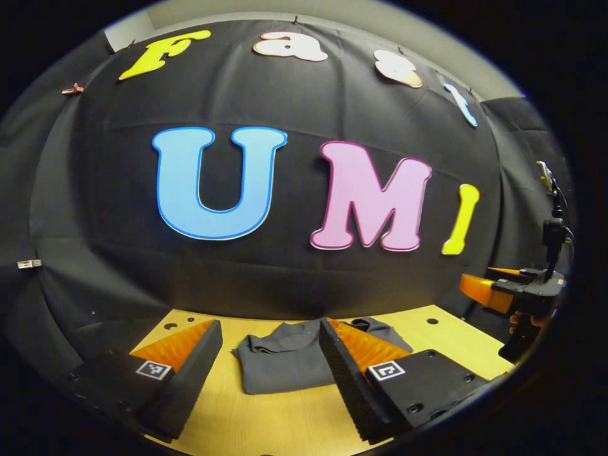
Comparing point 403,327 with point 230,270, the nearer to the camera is point 230,270.
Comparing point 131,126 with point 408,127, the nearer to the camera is point 131,126.
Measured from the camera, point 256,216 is 46 cm away.
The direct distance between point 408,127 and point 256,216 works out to 51 cm.
